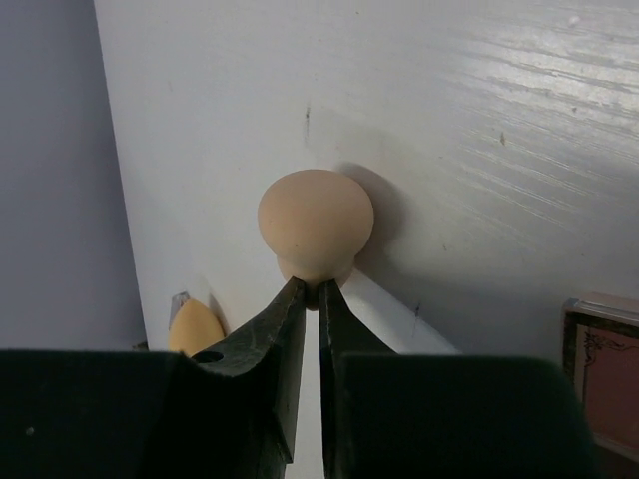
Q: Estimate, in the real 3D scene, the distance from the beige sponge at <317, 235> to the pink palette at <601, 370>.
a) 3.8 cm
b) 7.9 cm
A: b)
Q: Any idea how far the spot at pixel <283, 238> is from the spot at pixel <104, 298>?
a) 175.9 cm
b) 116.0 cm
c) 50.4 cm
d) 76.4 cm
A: c)
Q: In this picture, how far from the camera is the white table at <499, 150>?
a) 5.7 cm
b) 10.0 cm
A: b)
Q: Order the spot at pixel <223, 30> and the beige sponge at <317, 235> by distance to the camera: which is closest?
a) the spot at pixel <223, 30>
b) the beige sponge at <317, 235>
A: b)
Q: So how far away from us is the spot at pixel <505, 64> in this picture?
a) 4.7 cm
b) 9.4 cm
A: b)
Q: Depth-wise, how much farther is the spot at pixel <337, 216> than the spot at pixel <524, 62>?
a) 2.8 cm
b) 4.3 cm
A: a)
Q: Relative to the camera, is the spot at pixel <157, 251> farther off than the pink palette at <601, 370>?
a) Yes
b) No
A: a)
